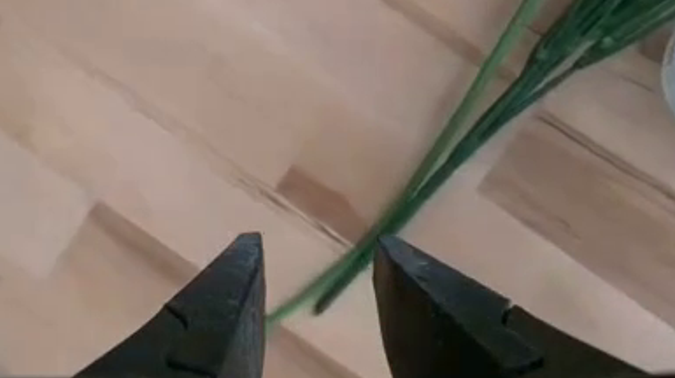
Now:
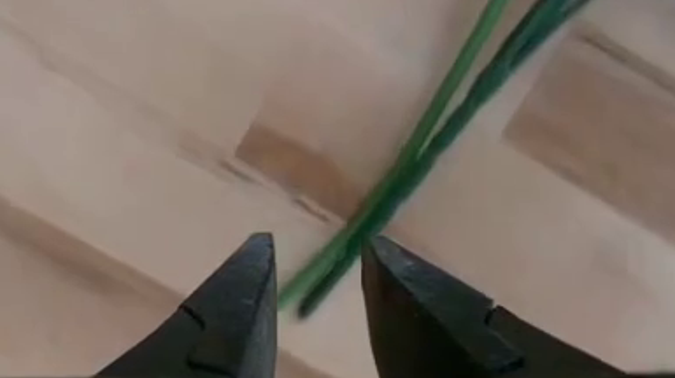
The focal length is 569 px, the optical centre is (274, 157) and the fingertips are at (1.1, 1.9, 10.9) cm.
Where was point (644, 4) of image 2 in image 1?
[590, 97]
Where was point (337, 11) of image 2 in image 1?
[356, 89]
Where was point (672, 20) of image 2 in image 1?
[611, 109]
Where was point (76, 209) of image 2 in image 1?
[159, 218]
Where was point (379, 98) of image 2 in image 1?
[383, 155]
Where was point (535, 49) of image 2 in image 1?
[501, 127]
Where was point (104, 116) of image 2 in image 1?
[182, 152]
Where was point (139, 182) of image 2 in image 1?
[205, 203]
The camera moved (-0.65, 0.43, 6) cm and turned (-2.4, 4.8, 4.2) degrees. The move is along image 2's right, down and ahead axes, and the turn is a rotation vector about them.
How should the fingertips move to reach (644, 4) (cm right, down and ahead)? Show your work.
Same point in image 1: (590, 97)
Lens distortion: small
With the camera's turn undone = (590, 97) rotated by (2.4, -4.8, -4.2) degrees = (526, 55)
Disparity in x = 526 - 644 = -118 px
Pixels from centre = 526 - 274 = 252 px
Depth = (focal length × move right - pixels from centre × move ahead) / disparity = (569 × (-0.65) - 252 × 6) / (-118) = (-369.85 - 1512) / (-118) = -1881.85 / (-118) = 15.9 cm
Right of the camera ≈ 10.5 cm
Down from the camera ≈ -4.3 cm
Offset = (right, down, depth) - fingertips = (10.5, -4.3, 15.9) - (1.1, 1.9, 10.9) = (9.4, -6.2, 5.0) cm
Between the fingers? no
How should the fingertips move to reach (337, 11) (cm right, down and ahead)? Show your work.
Same point in image 1: (356, 89)
Lens distortion: small
With the camera's turn undone = (356, 89) rotated by (2.4, -4.8, -4.2) degrees = (302, 61)
Disparity in y = 61 - 11 = 50 px
Pixels from centre = 61 - 157 = -96 px
Depth = (focal length × move down - pixels from centre × move ahead) / disparity = (569 × 0.43 - (-96) × 6) / 50 = (244.67 - (-576)) / 50 = 820.67 / 50 = 16.4 cm
Right of the camera = (x - centre x) × depth / focal length = (337 - 274) × 16.4 / 569 = 1.8 cm
Down from the camera = (y - centre y) × depth / focal length = (11 - 157) × 16.4 / 569 = -4.2 cm
Offset = (right, down, depth) - fingertips = (1.8, -4.2, 16.4) - (1.1, 1.9, 10.9) = (0.7, -6.1, 5.5) cm
Between the fingers? no
